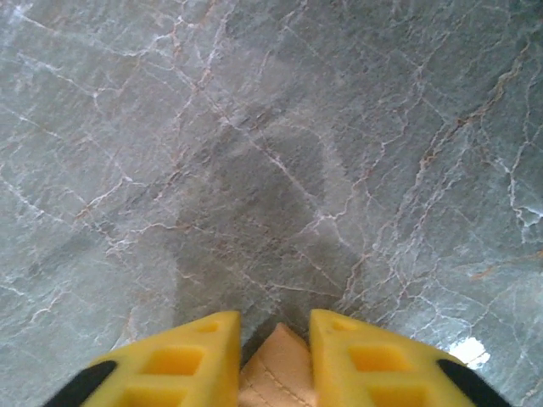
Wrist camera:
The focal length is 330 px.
Work out how far the orange shirt at [275, 373] is from the camera's viewpoint.
Options: 7.2 inches | 3.5 inches
3.5 inches
How distant is the orange shirt at [275, 373] from point [219, 128]?
Options: 2.7 inches | 1.4 inches | 0.8 inches | 0.4 inches
2.7 inches
I need to know if point [33, 168] is closer than 8.3 inches to the camera.
Options: No | Yes
Yes
Could you estimate how far point [51, 391] is from the camera?
Options: 1.8 inches | 3.7 inches
3.7 inches
Checking: how far is point [529, 88] from my camera right now?
Options: 3.6 inches | 1.7 inches
3.6 inches
Depth of point [219, 128] from the viewer?
Options: 16.0 inches | 3.5 inches | 9.7 inches | 5.8 inches
3.5 inches
I need to know if point [36, 261] is closer than 3 inches to the camera.
Options: No | Yes
No
Depth estimate for point [396, 236], please.
Options: 1.8 inches | 7.3 inches | 3.7 inches
3.7 inches
